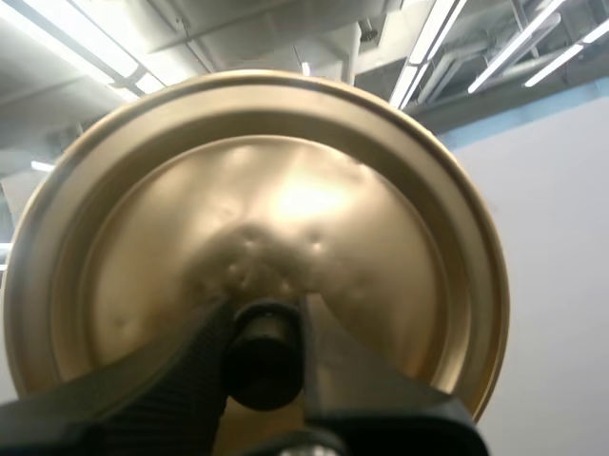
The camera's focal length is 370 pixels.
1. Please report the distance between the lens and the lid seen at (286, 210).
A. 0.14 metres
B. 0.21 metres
A
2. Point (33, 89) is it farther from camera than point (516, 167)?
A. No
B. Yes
B
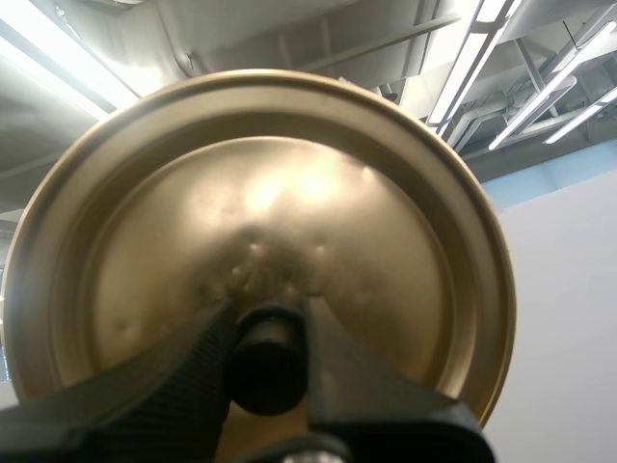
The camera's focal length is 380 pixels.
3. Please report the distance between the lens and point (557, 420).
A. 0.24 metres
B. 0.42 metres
B
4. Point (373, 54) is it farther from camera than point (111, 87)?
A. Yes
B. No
A
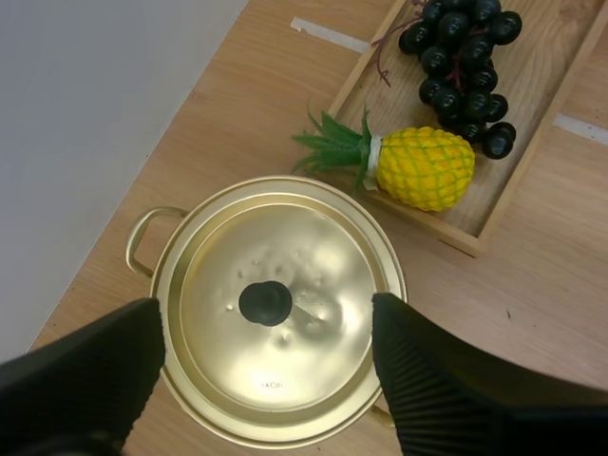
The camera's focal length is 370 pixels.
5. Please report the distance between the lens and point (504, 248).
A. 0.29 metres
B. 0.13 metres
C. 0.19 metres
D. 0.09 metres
A
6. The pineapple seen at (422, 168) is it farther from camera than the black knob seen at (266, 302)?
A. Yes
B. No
A
